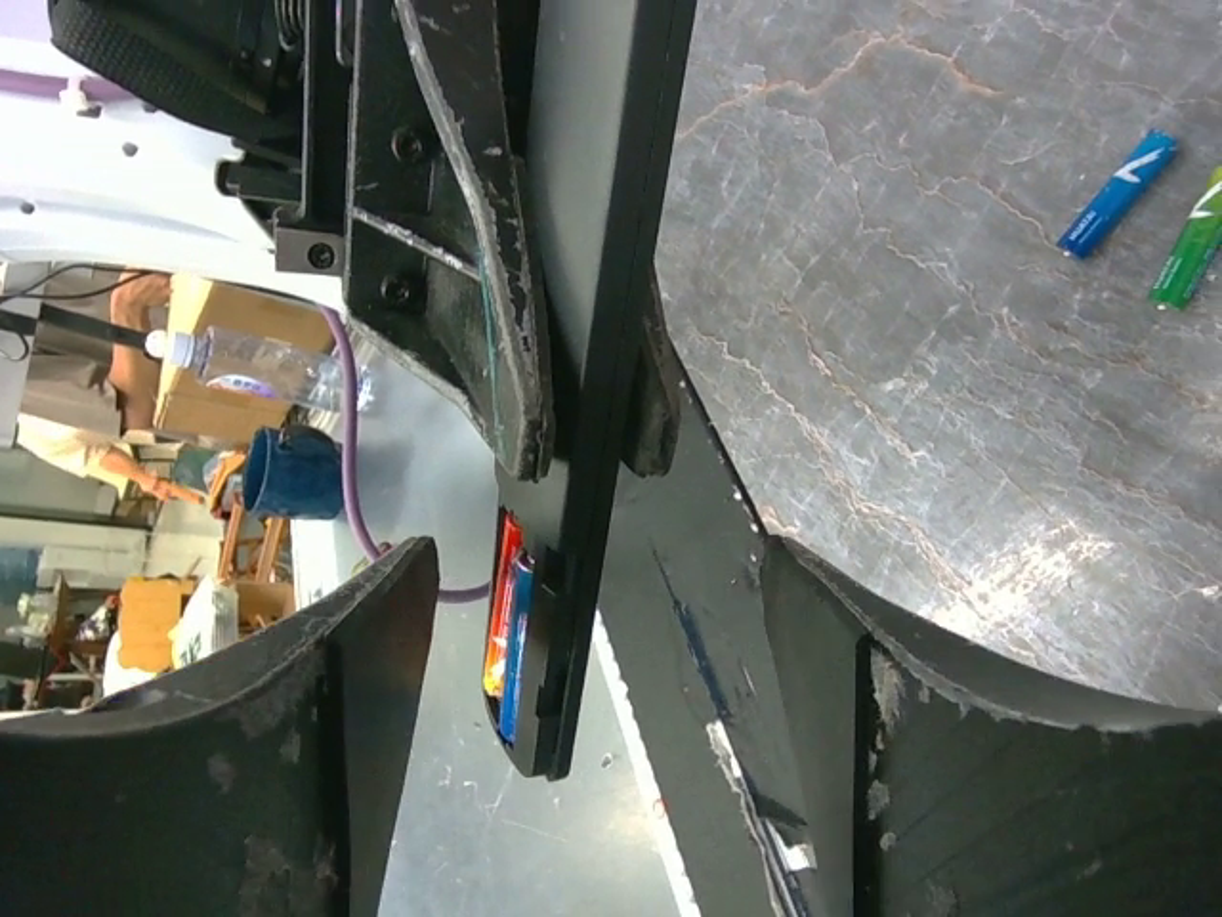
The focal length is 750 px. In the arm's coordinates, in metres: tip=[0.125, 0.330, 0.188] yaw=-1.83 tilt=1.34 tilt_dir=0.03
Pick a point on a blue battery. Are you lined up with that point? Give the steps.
Blue battery: at (1152, 153)
Going straight down, the gripper lands at: (596, 551)
Error right in the picture ≈ 0.077 m
Error up in the picture ≈ 0.135 m
Picture right, in the arm's axes = (cos(yaw), sin(yaw)) = (cos(-1.83), sin(-1.83)) = (-0.256, -0.967)
Picture up, in the arm's axes = (-sin(yaw), cos(yaw)) = (0.967, -0.256)
Move = error right × picture right + error up × picture up = 0.077 × (-0.256, -0.967) + 0.135 × (0.967, -0.256) = (0.111, -0.109) m
Target = tip + move = (0.125, 0.330) + (0.111, -0.109) = (0.236, 0.221) m
Distance to move = √(0.111² + (-0.109)²) = 0.156 m
Lined up (within 0.02 m)? 0.156 ≥ 0.02, so no
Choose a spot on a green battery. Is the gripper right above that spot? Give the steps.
Green battery: at (1198, 239)
Going straight down, the gripper lands at: (596, 551)
Error right in the picture ≈ 0.082 m
Error up in the picture ≈ 0.101 m
Picture right, in the arm's axes = (cos(yaw), sin(yaw)) = (cos(-1.83), sin(-1.83)) = (-0.256, -0.967)
Picture up, in the arm's axes = (-sin(yaw), cos(yaw)) = (0.967, -0.256)
Move = error right × picture right + error up × picture up = 0.082 × (-0.256, -0.967) + 0.101 × (0.967, -0.256) = (0.077, -0.105) m
Target = tip + move = (0.125, 0.330) + (0.077, -0.105) = (0.202, 0.225) m
Distance to move = √(0.077² + (-0.105)²) = 0.130 m
Lined up (within 0.02 m)? 0.130 ≥ 0.02, so no
